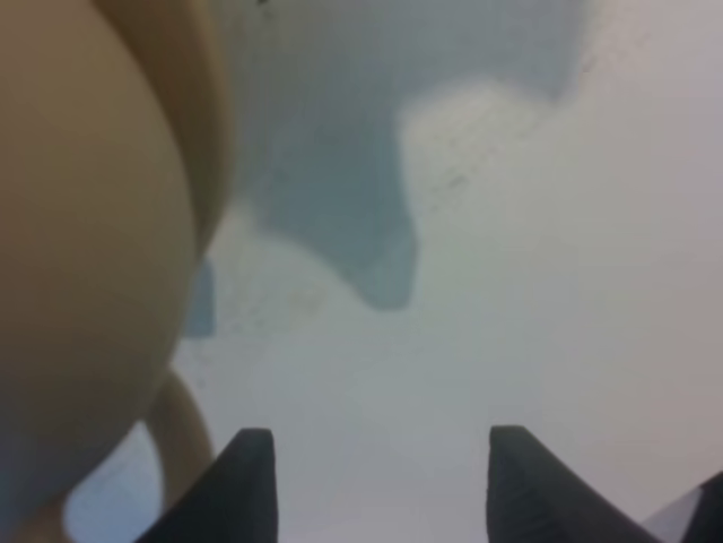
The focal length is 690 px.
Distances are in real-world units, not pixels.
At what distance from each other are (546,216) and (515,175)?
0.013 meters

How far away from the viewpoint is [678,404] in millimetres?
185

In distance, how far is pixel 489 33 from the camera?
11.7 centimetres

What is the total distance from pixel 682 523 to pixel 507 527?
15.1cm

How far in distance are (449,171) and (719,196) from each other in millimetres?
58

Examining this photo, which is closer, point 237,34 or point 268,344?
point 237,34

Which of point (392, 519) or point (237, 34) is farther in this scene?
point (392, 519)

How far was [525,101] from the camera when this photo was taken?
0.126 m

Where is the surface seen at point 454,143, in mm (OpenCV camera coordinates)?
(18, -23, 129)

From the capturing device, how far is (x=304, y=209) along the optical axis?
13.4 centimetres

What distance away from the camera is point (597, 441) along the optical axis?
191 millimetres

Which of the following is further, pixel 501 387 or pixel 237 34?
pixel 501 387

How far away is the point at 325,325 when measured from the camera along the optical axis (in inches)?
6.06

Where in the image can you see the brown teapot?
(79,226)

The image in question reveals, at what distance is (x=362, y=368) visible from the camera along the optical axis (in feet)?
0.537

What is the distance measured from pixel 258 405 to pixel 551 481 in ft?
0.289

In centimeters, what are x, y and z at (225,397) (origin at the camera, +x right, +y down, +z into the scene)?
(-3.2, 3.1, 16.4)

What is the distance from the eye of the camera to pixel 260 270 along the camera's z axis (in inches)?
5.61
